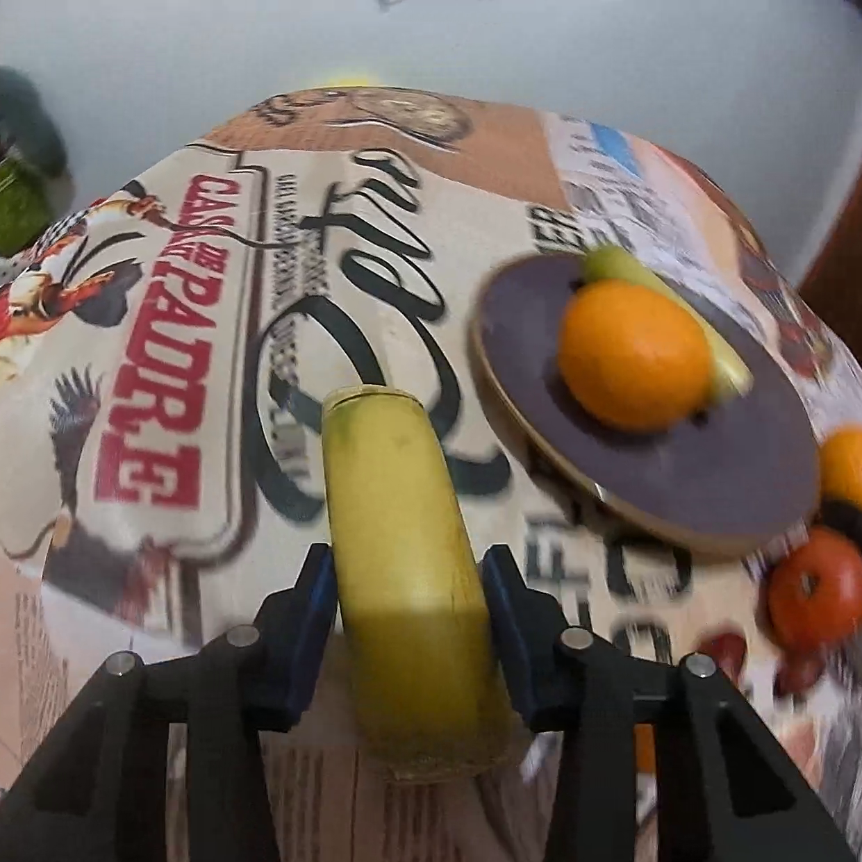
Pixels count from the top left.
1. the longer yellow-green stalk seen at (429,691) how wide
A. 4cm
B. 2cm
A. 4cm
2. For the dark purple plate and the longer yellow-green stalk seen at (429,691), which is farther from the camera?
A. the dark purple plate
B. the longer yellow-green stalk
A. the dark purple plate
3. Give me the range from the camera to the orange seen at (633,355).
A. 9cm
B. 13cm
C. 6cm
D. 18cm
B. 13cm
